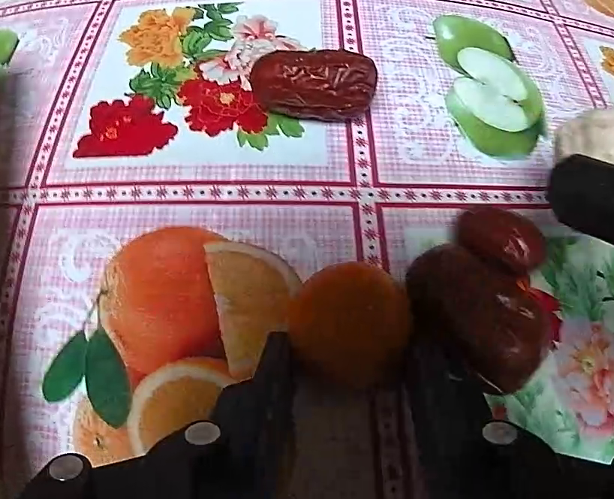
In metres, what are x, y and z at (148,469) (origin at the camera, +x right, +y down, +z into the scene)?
(-0.028, 0.038, 0.070)

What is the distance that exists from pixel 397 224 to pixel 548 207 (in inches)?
2.46

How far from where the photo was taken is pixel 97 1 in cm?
20.0

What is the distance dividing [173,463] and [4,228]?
122mm

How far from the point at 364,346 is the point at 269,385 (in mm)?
26

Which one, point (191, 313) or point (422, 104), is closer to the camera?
point (191, 313)

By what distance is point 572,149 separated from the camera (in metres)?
0.112

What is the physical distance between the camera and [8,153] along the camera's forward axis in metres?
0.158

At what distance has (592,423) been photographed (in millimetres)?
125

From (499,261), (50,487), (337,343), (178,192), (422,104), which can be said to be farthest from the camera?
(422,104)

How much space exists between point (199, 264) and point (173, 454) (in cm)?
7.6

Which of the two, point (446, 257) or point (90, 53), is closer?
point (446, 257)

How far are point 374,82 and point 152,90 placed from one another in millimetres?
89

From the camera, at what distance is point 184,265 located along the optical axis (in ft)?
0.468

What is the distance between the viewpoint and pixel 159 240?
5.74 inches

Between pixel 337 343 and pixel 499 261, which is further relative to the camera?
pixel 499 261

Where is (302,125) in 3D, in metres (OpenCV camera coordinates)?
(-0.002, -0.046, 0.168)

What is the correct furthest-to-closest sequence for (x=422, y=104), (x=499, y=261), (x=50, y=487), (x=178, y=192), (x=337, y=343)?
1. (x=422, y=104)
2. (x=178, y=192)
3. (x=499, y=261)
4. (x=337, y=343)
5. (x=50, y=487)

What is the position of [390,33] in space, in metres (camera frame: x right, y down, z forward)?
(0.037, -0.099, 0.193)

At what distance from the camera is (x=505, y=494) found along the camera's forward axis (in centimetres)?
6.3

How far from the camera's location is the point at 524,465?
0.218 ft

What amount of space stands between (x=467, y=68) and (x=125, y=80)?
0.149m

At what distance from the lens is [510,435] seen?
7.5cm
